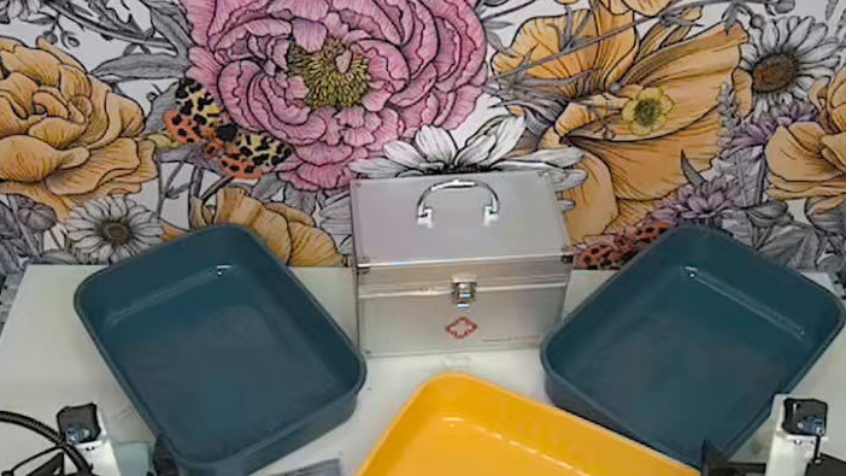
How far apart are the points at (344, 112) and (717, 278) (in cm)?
54.3
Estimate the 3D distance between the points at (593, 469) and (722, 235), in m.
0.406
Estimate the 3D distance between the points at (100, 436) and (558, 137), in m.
0.646
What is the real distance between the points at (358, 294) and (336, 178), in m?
0.176
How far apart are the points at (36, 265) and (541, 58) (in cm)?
72.8
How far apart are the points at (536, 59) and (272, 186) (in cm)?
36.0
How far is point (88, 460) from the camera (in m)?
0.804
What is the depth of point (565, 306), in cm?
110.6
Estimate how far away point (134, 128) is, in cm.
110.1
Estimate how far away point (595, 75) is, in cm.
104.6
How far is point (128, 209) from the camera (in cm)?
119.8
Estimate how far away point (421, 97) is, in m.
1.070
